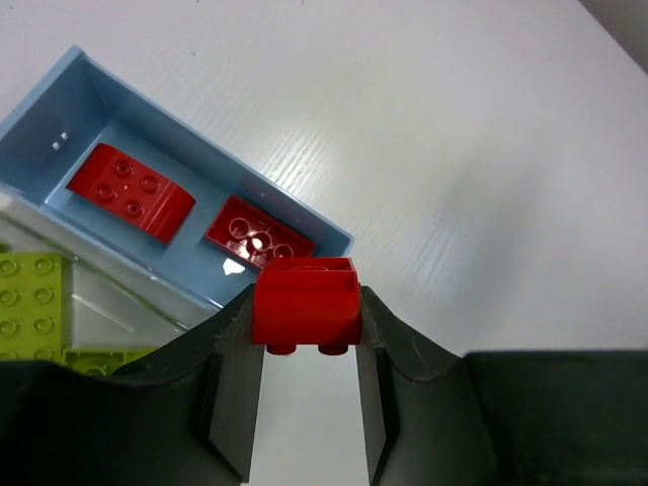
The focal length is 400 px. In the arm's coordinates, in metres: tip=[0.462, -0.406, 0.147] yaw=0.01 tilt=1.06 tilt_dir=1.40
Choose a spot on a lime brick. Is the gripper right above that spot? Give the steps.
Lime brick: at (34, 278)
Where the gripper would land: (309, 292)
Error right in the image ≈ -0.126 m
Error up in the image ≈ 0.011 m
Image right, in the arm's axes = (cos(yaw), sin(yaw)) = (cos(0.01), sin(0.01)) = (1.000, 0.010)
Image up, in the arm's axes = (-sin(yaw), cos(yaw)) = (-0.010, 1.000)
Move = error right * image right + error up * image up = -0.126 * (1.000, 0.010) + 0.011 * (-0.010, 1.000) = (-0.126, 0.010) m
Target = tip + move = (0.462, -0.406) + (-0.126, 0.010) = (0.336, -0.396) m
Distance to move = sqrt((-0.126)^2 + 0.010^2) = 0.126 m
Lined up (within 0.02 m)? 0.126 >= 0.02, so no
